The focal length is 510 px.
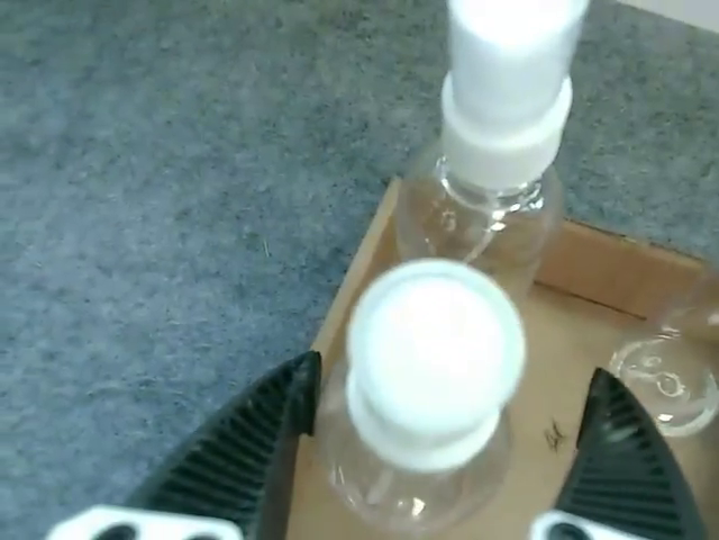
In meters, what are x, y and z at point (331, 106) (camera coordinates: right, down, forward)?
(-0.020, -0.080, 0.249)

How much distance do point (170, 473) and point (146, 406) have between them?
0.406ft

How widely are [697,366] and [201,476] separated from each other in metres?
0.18

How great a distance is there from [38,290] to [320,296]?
0.382ft

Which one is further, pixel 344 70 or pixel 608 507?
pixel 344 70

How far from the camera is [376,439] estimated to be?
67 mm

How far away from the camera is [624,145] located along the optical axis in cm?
23.4

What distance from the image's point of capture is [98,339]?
199mm

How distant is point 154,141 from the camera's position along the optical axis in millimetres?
242

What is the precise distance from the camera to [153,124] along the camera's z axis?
0.25 meters

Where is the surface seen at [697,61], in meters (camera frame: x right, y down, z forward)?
(0.164, -0.106, 0.255)

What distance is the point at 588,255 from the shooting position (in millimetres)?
179

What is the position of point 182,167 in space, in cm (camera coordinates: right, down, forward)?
(-8.8, -4.8, 23.5)

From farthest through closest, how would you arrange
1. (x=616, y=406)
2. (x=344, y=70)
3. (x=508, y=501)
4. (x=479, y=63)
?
(x=344, y=70) > (x=508, y=501) > (x=616, y=406) > (x=479, y=63)

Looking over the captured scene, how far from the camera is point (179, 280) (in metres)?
0.21

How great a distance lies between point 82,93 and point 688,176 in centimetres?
29.2

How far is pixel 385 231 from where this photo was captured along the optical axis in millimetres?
174

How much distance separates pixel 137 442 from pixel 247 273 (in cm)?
7.4

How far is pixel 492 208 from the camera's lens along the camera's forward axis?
10.9 cm

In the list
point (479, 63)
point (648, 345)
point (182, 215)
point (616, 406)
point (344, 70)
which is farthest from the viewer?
point (344, 70)

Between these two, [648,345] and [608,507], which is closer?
[608,507]

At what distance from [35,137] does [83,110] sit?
1.01 inches

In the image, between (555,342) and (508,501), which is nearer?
(508,501)
